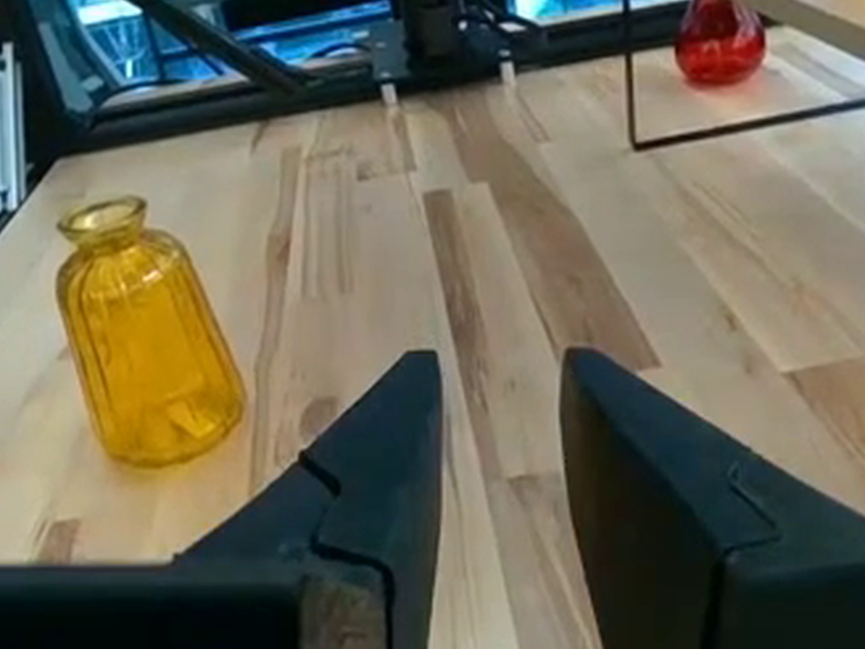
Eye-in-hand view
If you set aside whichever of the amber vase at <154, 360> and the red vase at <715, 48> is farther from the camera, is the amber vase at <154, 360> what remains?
yes
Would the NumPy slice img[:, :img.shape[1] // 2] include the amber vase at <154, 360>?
yes
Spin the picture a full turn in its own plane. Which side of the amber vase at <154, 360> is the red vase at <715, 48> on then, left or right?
right
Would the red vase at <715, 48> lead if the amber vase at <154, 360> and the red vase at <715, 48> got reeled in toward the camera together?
no
